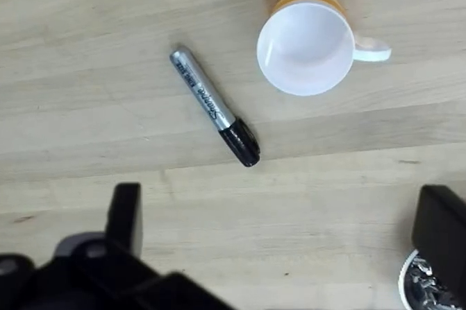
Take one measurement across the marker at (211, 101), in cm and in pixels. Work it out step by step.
True size: about 13.9 cm
Edges: (173, 50), (257, 162)
Size in pixels = sqrt((257 - 173)^2 + (162 - 50)^2) = 140 px
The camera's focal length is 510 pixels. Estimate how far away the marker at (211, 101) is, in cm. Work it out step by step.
Distance from the camera = focal length * true size / size in pixels = 510 * 13.9 / 140 = 50.6 cm
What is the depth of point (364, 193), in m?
0.524
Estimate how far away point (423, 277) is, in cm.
52.3
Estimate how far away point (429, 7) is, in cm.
42.8
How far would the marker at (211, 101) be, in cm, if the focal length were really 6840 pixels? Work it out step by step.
Distance from the camera = focal length * true size / size in pixels = 6840 * 13.9 / 140 = 679.1 cm
